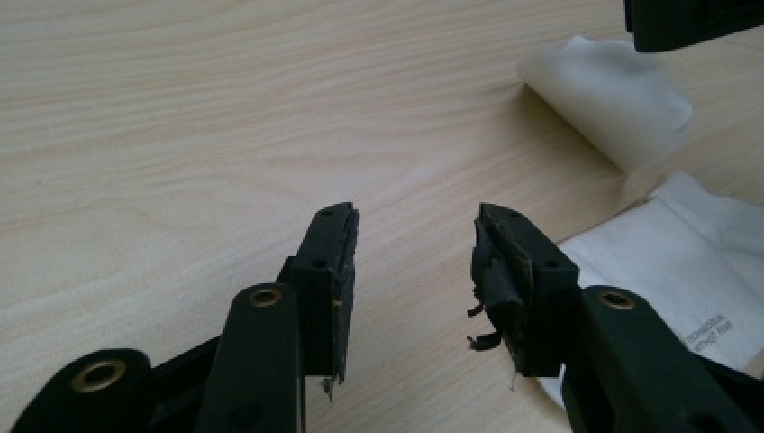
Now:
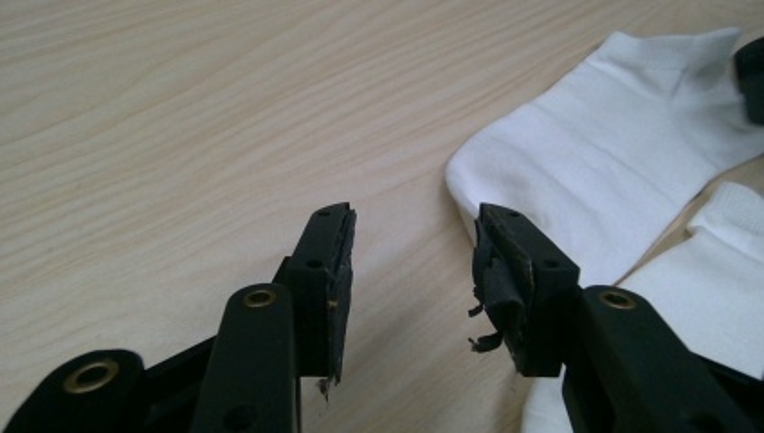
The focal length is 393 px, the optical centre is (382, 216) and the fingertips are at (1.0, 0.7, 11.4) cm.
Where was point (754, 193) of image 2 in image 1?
[692, 178]
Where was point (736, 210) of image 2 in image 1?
[681, 193]
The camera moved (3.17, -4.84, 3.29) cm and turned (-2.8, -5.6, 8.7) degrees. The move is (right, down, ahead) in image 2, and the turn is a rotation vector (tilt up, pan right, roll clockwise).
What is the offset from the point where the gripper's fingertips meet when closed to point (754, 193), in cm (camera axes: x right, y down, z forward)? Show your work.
In image 1: (692, 178)
Lens distortion: small
Without the rotation = (692, 178) rotated by (2.8, 5.6, -8.7) degrees = (751, 100)
Disparity in y = 100 - 193 = -93 px
Pixels from centre = 100 - 216 = -116 px
Depth = (focal length * move down - pixels from centre * move ahead) / disparity = (393 * (-4.84) - (-116) * 3.29) / (-93) = (-1902.12 - (-381.64)) / (-93) = -1520.48 / (-93) = 16.3 cm
Right of the camera ~ 15.6 cm
Down from the camera ~ -1.0 cm
Offset = (right, down, depth) - fingertips = (15.6, -1.0, 16.3) - (1.0, 0.7, 11.4) = (14.6, -1.7, 4.9) cm
If I closed now, would that point be between the fingertips? no
